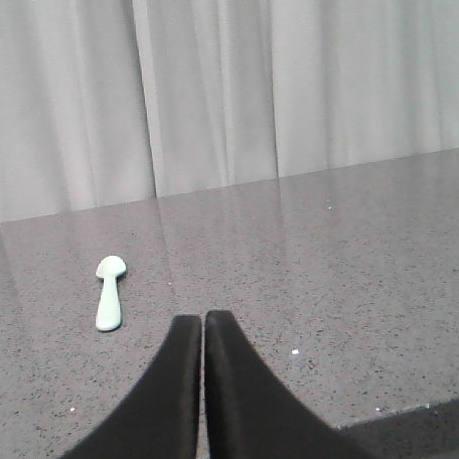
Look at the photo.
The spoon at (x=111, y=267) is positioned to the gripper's left.
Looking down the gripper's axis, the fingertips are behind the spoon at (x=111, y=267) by 396 millimeters.
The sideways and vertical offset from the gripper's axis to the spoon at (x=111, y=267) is 92 millimeters left and 179 millimeters down.
